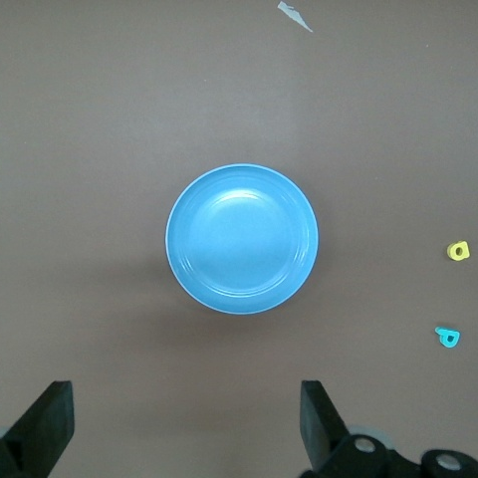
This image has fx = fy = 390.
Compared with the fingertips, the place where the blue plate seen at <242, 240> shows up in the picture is higher.
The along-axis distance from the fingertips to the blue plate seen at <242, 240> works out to 0.359 m.
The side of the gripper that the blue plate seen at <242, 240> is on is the right.
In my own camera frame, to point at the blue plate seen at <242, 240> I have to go up.
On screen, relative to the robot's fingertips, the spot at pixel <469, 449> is lower.
